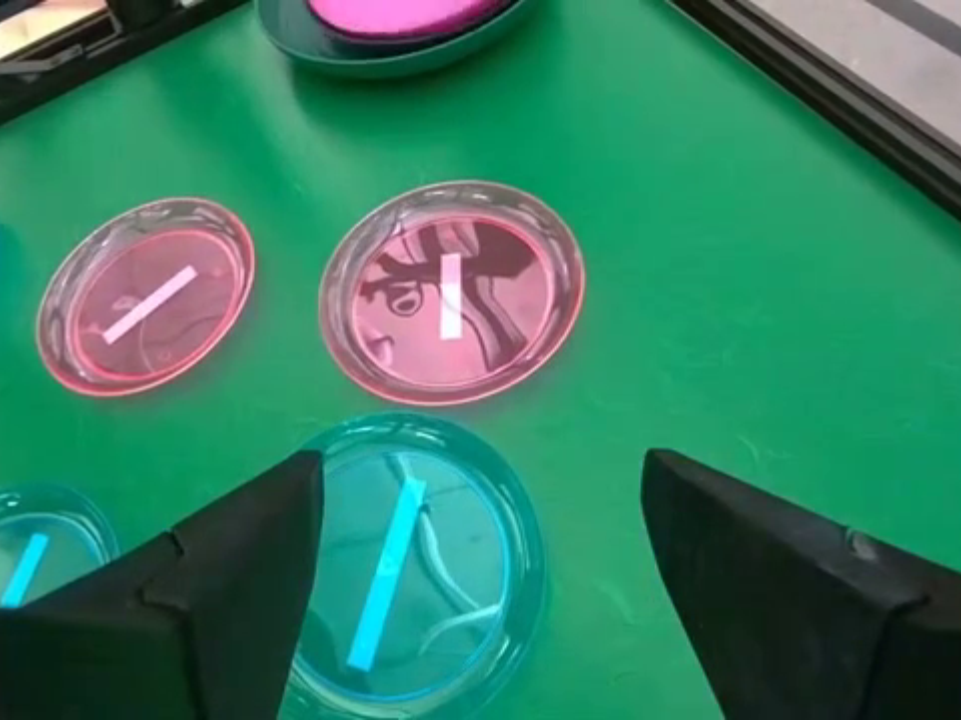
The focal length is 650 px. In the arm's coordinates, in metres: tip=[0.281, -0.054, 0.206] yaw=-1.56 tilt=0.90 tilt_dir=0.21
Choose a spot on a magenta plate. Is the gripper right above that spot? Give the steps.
Magenta plate: pixel (451, 287)
Where the gripper would land: (555, 636)
Offset right in the picture ≈ -0.043 m
Offset up in the picture ≈ 0.198 m
Picture right, in the arm's axes = (cos(yaw), sin(yaw)) = (cos(-1.56), sin(-1.56)) = (0.011, -1.000)
Picture up, in the arm's axes = (-sin(yaw), cos(yaw)) = (1.000, 0.011)
Move = offset right · picture right + offset up · picture up = -0.043 · (0.011, -1.000) + 0.198 · (1.000, 0.011) = (0.198, 0.045) m
New position = tip + move = (0.281, -0.054) + (0.198, 0.045) = (0.479, -0.009) m
Distance to move = √(0.198² + 0.045²) = 0.203 m
Lined up (within 0.02 m)? 0.203 ≥ 0.02, so no
